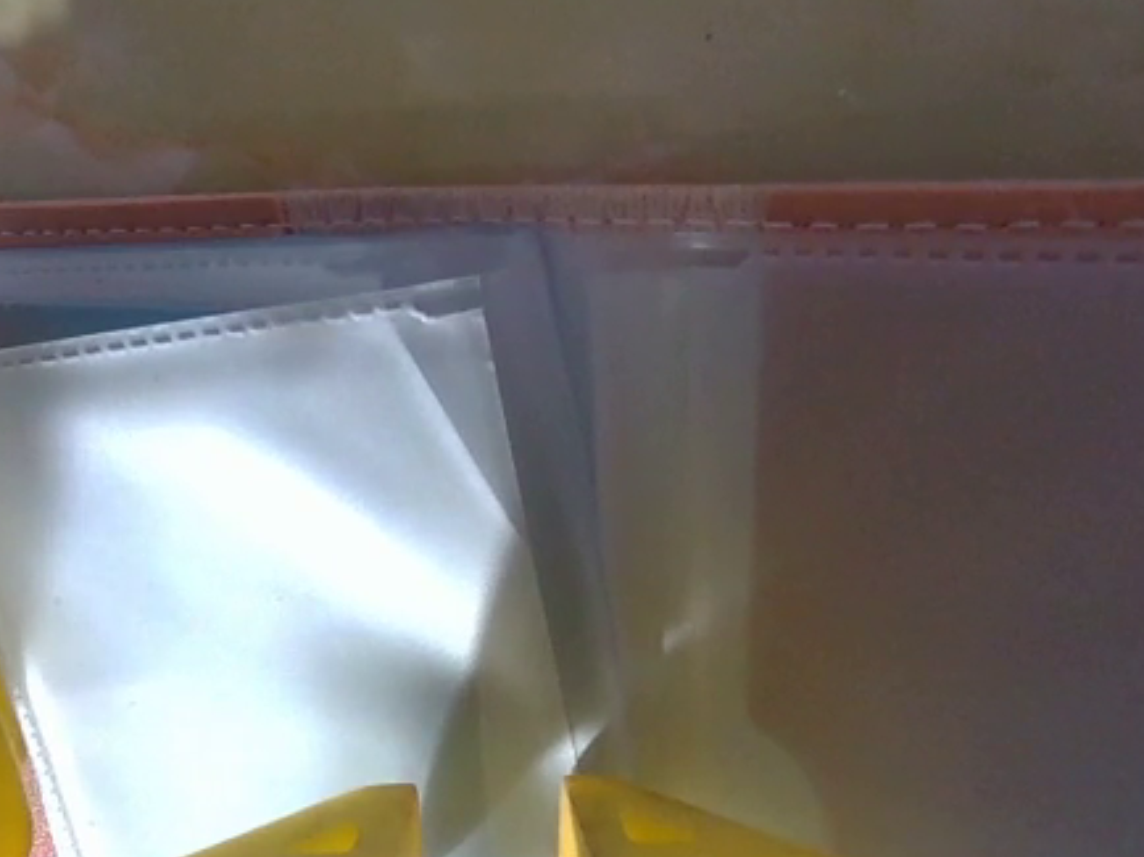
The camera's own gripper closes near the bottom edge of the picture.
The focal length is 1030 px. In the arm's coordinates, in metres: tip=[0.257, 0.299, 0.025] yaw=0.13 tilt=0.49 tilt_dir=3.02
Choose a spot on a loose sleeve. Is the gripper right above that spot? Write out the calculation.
Loose sleeve: pixel (257, 586)
Going straight down, the gripper lands at: (530, 777)
Offset right in the picture ≈ -0.028 m
Offset up in the picture ≈ 0.017 m
Picture right, in the arm's axes = (cos(yaw), sin(yaw)) = (cos(0.13), sin(0.13)) = (0.992, 0.130)
Picture up, in the arm's axes = (-sin(yaw), cos(yaw)) = (-0.130, 0.992)
Move = offset right × picture right + offset up × picture up = -0.028 × (0.992, 0.130) + 0.017 × (-0.130, 0.992) = (-0.030, 0.013) m
Target = tip + move = (0.257, 0.299) + (-0.030, 0.013) = (0.227, 0.312) m
Length of the move = √((-0.030)² + 0.013²) = 0.033 m
Lined up (within 0.02 m)? 0.033 ≥ 0.02, so no
